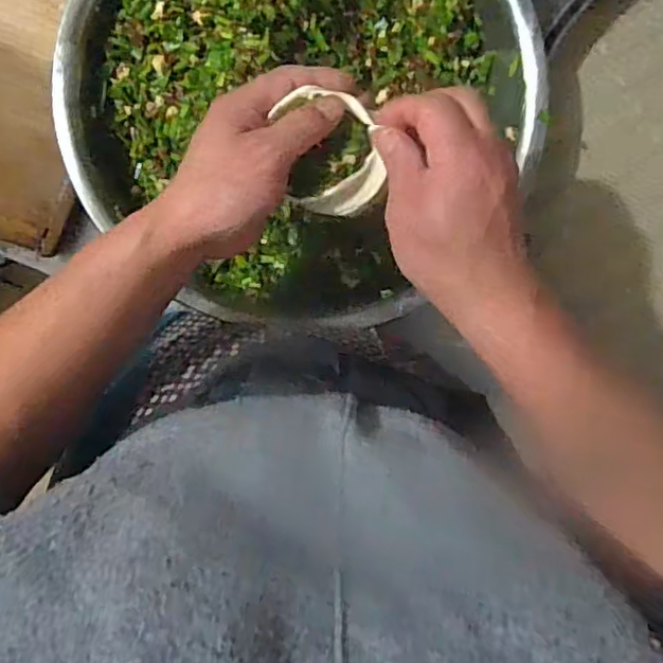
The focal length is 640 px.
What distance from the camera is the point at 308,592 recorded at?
27.3cm

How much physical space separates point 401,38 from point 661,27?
238mm

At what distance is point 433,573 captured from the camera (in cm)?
29.5

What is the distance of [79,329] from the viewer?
348mm

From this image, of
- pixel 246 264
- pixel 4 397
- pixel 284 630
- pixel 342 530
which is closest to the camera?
pixel 284 630

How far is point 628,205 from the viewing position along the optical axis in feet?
1.97

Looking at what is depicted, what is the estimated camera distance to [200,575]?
257 mm

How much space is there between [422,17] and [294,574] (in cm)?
46.6

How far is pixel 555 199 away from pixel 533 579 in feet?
1.31

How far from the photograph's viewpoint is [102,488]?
0.29m

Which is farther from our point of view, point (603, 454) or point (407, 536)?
point (603, 454)

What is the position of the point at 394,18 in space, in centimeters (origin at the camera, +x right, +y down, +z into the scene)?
(5.6, -28.0, 54.0)

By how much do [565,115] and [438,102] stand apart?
0.30 meters

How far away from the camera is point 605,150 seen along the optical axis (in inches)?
23.38

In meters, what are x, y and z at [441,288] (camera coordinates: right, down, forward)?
(0.059, -0.027, 0.365)

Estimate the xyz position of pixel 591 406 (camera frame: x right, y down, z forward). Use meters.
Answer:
(0.135, 0.035, 0.365)

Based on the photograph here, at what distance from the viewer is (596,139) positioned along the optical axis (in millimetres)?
592

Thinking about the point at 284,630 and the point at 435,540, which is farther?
the point at 435,540

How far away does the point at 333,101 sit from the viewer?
1.225 feet

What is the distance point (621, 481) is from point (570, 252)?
0.945 feet

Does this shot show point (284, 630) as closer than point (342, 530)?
Yes

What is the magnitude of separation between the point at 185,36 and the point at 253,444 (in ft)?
1.19

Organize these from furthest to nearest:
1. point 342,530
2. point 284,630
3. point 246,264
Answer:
point 246,264 > point 342,530 > point 284,630
